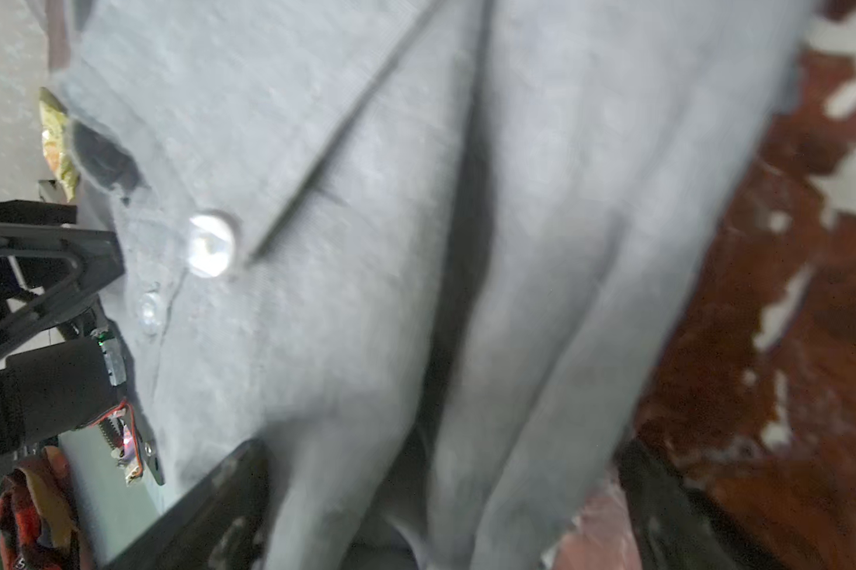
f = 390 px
To set a sponge in the opposite half of the image from the white button located at (211, 247), should the robot put it in the left or right half?
Answer: right
Is 'go right' good advice for getting the gripper to the white button located at (211, 247), judging by the camera view?
Answer: no
